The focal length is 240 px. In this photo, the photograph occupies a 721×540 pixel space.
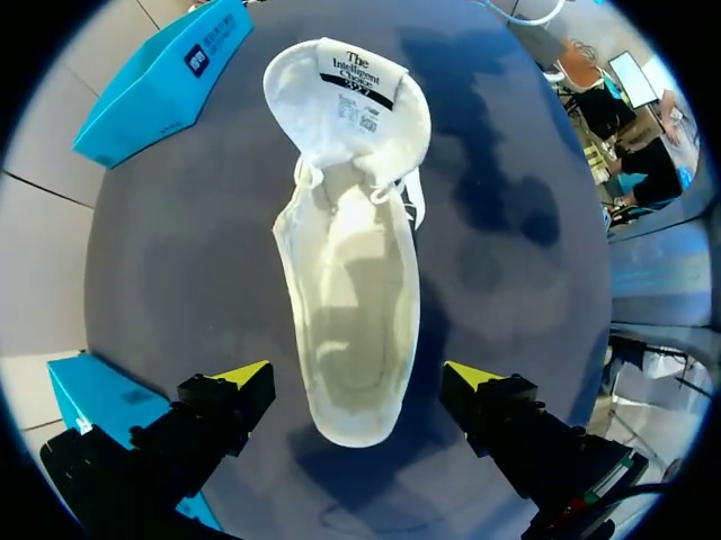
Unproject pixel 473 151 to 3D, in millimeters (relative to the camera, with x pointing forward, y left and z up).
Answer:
(227, -134, 145)

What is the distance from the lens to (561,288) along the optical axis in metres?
0.209

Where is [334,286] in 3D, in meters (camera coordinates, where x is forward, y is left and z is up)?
(0.208, 0.021, -0.009)

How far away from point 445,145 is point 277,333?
0.271 m

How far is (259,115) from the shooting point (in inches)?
9.60

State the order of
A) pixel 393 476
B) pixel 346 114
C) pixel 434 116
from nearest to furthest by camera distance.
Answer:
pixel 346 114
pixel 393 476
pixel 434 116

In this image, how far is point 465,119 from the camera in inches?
9.09

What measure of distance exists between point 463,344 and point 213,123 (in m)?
0.432

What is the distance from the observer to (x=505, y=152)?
22.6 centimetres

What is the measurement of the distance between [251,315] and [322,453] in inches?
6.74

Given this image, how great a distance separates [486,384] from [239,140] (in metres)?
0.337

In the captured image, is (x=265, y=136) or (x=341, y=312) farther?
(x=265, y=136)

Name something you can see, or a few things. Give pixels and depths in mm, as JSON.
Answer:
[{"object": "white shoe", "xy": [350, 282], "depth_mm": 208}]

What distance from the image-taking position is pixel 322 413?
11.0 cm

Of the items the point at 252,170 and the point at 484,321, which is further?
the point at 252,170

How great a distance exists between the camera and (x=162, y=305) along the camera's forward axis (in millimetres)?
228

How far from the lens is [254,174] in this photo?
0.772 ft

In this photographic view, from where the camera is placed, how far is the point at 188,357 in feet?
0.725
